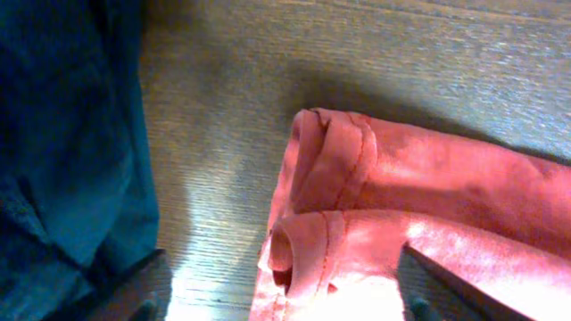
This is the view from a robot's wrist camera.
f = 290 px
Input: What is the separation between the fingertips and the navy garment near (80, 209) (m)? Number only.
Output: 0.084
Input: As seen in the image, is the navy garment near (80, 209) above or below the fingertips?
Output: Above
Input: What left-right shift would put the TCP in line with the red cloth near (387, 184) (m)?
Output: right: 0.037
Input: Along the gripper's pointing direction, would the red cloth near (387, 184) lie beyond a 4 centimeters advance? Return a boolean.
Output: False
